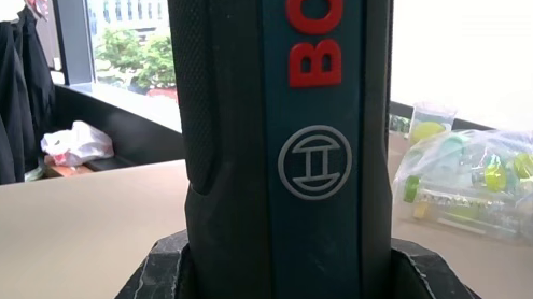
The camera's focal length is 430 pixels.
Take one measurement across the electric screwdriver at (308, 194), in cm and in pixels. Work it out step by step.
Physical span ≈ 3.4 cm
Endpoints: (187, 194), (390, 194)
Apparent span = 390 − 187 = 203 px
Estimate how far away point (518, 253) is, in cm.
48.1
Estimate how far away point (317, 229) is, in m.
0.07
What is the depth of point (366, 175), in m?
0.07
